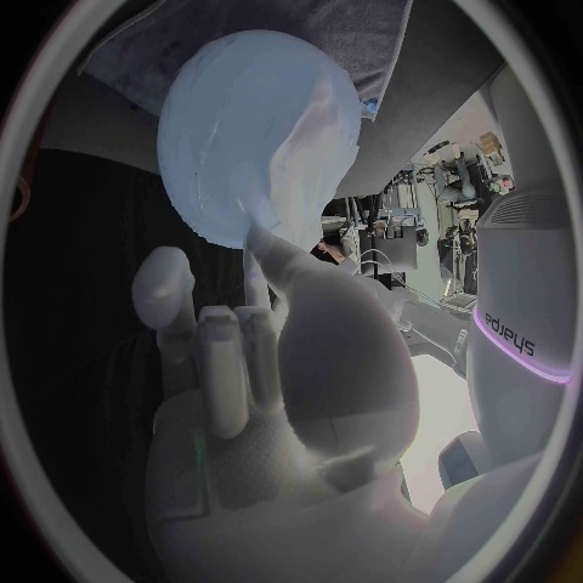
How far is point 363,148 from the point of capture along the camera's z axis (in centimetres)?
28.4
